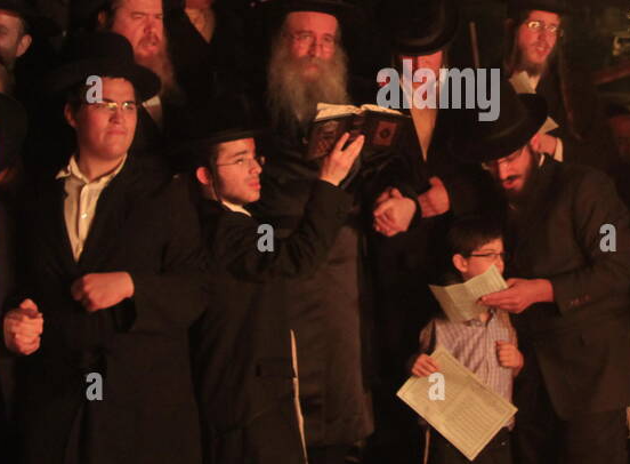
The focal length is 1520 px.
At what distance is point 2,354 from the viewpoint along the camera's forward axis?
5720 mm

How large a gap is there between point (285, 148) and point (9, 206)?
3.87 ft

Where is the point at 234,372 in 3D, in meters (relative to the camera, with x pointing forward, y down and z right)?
(5.92, 0.53, -0.31)

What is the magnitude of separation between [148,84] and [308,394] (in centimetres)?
143

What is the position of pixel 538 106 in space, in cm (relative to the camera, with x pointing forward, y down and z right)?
(669, -55, 99)

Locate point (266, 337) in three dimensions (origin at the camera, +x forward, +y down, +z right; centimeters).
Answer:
(597, 41, -19)

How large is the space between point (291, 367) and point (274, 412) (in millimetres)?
194

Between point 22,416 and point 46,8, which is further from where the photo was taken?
point 46,8

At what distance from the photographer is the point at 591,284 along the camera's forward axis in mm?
6410

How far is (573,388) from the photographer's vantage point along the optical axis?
6395 millimetres

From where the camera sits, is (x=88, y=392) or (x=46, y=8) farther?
(x=46, y=8)

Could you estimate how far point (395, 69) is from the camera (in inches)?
273

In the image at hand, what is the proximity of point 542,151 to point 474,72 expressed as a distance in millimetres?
473

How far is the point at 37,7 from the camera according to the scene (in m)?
6.85

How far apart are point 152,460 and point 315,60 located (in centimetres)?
195

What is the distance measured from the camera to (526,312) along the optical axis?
6.53 m

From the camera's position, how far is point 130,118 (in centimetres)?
585

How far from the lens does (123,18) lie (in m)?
6.46

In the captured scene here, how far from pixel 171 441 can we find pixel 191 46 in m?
2.07

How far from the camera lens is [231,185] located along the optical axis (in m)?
6.05
